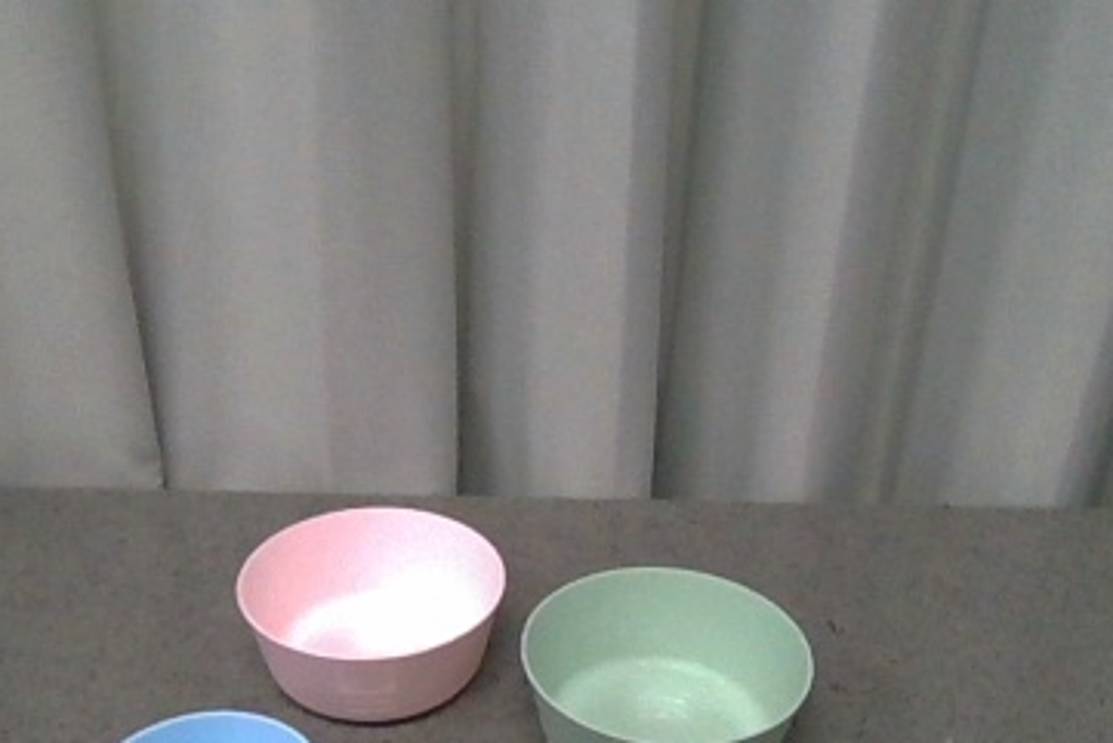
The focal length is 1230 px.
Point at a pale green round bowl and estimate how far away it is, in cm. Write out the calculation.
Location: (667, 679)
Opposite edges: (531, 689), (809, 689)
Size in pixels = 809 - 531 = 278 px
True size ≈ 11.4 cm
Distance from the camera = focal length × true size / size in pixels = 1230 × 11.4 / 278 = 50.4 cm
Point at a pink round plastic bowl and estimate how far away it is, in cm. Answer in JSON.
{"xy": [368, 608], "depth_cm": 60.1}
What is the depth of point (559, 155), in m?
0.62
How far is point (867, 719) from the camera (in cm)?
53.8
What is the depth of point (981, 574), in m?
0.64
